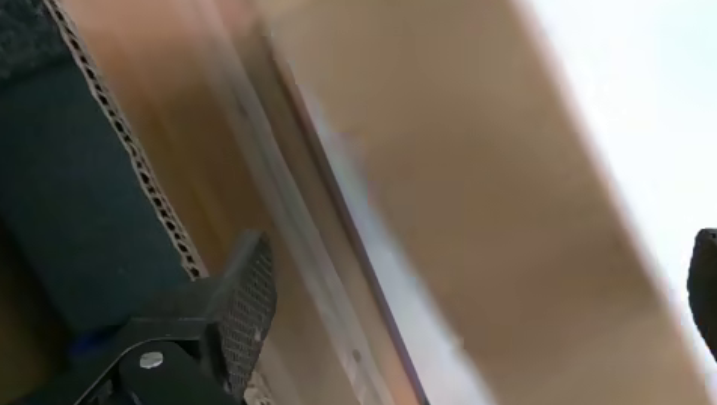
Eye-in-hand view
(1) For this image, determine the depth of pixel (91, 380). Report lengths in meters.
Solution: roughly 0.109 meters
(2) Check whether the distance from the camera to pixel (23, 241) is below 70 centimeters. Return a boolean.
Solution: true
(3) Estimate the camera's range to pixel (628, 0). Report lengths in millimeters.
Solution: roughly 366 millimeters
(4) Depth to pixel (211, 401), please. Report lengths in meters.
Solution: roughly 0.099 meters
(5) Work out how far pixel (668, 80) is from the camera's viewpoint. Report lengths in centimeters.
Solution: roughly 38.2 centimeters
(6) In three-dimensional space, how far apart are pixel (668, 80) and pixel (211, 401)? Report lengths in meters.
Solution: roughly 0.368 meters
